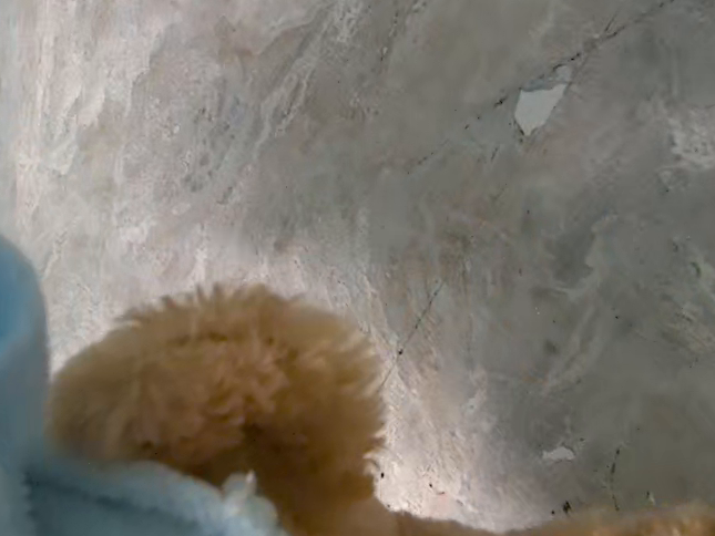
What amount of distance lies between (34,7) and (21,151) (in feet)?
0.35

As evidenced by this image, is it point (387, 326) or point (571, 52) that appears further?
point (387, 326)

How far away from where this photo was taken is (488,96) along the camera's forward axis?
282mm

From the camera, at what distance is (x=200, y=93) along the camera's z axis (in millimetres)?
410

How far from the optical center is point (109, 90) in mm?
482

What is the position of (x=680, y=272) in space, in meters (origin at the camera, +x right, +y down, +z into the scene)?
(0.098, 0.001, 0.231)

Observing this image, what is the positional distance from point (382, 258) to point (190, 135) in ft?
0.53

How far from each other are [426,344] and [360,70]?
0.12 meters

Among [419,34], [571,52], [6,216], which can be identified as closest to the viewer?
[571,52]

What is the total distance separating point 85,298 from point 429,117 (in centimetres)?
28.7

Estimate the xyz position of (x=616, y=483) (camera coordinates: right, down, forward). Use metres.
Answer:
(0.081, 0.063, 0.241)

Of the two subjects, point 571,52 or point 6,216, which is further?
point 6,216

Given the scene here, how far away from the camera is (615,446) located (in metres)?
0.24

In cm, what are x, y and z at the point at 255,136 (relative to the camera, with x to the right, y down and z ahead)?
(-5.1, -6.3, 37.5)

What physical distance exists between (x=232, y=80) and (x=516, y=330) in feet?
0.68

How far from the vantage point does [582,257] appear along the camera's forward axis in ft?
0.83

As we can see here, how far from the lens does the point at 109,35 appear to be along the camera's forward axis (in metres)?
0.49

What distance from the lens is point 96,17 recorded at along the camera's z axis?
50.1 centimetres

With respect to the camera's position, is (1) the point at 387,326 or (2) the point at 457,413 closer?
(2) the point at 457,413

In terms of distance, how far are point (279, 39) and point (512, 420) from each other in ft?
0.68

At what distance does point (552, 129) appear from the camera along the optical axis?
0.862ft

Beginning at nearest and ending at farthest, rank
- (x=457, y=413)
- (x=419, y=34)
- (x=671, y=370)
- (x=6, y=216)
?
1. (x=671, y=370)
2. (x=457, y=413)
3. (x=419, y=34)
4. (x=6, y=216)

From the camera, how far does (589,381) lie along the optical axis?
0.25m
